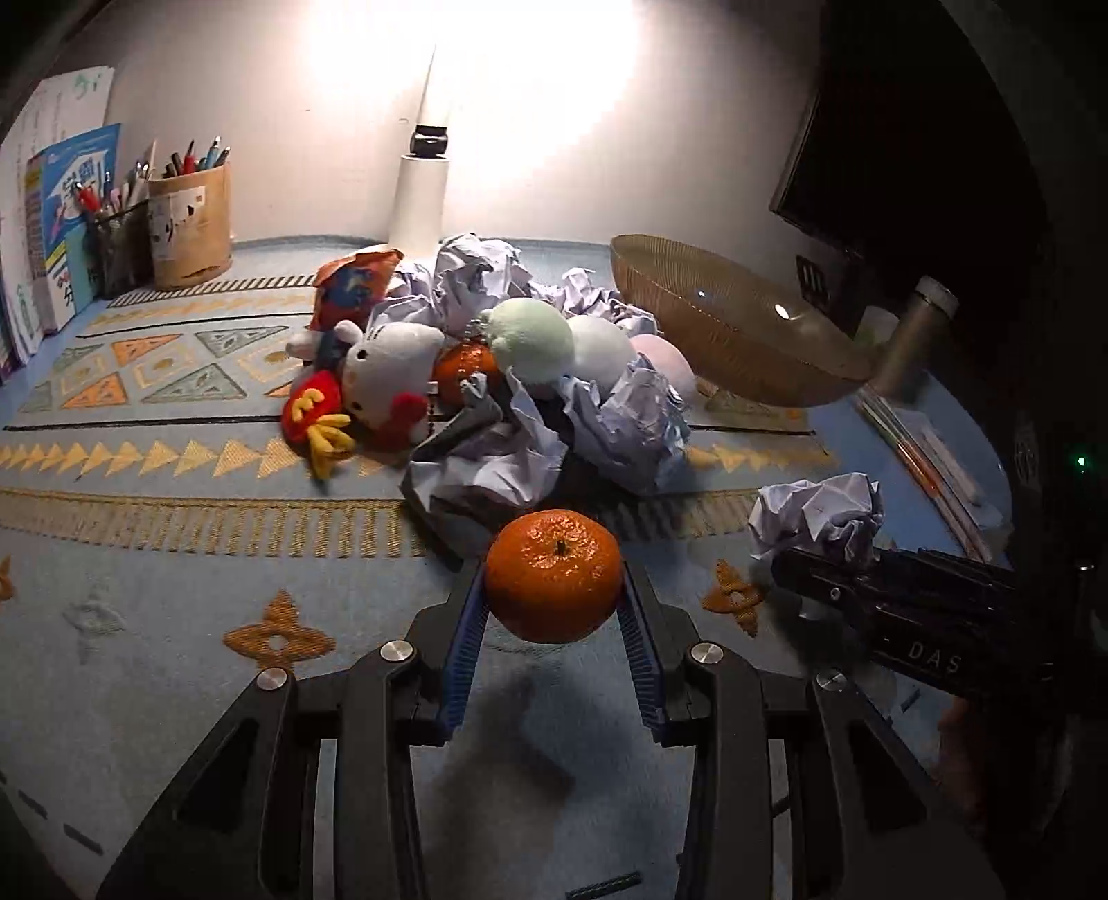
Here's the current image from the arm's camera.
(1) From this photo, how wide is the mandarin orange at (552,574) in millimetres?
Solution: 37 millimetres.
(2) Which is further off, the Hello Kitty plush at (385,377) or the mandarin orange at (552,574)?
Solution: The Hello Kitty plush.
